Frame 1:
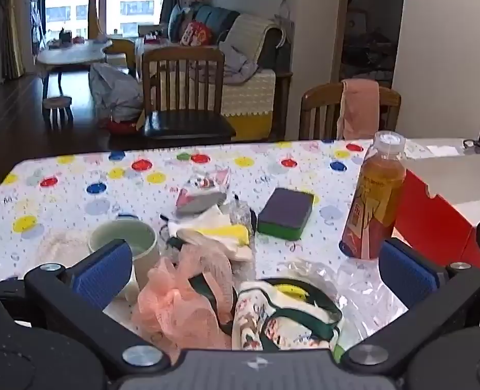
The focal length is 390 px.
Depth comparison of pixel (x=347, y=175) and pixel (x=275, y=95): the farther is pixel (x=275, y=95).
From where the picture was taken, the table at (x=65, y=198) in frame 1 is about 62.7cm away.
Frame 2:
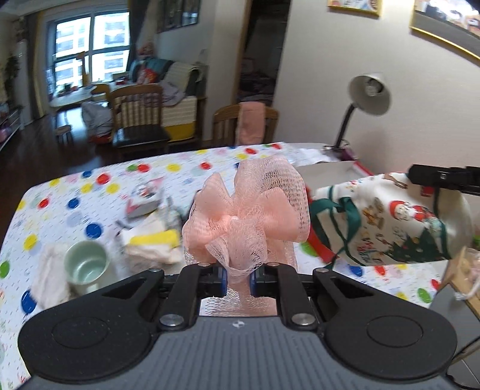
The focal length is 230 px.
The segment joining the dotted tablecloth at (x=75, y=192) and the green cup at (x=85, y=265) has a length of 27.3cm.
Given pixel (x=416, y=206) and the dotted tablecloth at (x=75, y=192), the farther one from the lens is the dotted tablecloth at (x=75, y=192).
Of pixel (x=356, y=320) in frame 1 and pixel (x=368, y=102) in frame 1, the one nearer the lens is pixel (x=356, y=320) in frame 1.
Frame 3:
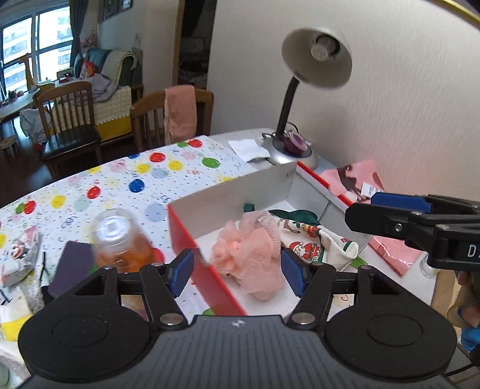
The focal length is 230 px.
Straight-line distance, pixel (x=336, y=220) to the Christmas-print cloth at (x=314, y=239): 11.6cm.
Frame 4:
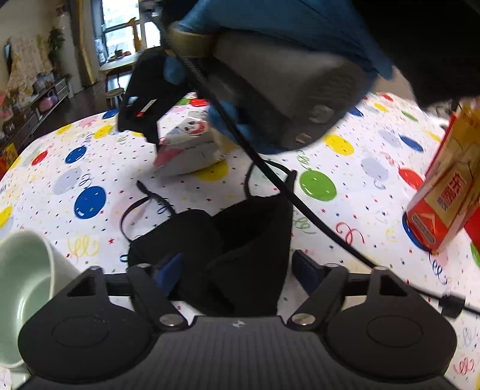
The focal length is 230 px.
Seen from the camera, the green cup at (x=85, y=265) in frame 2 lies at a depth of 30.6cm.
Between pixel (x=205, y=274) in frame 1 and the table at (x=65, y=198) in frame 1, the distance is 37.7cm.
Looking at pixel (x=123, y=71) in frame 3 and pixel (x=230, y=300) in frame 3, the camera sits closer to pixel (x=230, y=300) in frame 3.
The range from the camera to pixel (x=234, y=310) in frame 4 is 12.2cm.
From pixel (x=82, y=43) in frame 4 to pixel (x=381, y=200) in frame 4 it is 476.2cm.
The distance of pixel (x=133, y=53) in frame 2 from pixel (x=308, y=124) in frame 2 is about 414.6cm.
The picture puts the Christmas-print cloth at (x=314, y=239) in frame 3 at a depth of 29.5cm.
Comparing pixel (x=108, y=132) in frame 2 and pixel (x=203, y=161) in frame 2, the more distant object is pixel (x=108, y=132) in frame 2.
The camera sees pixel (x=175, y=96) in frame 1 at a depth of 197.9cm.
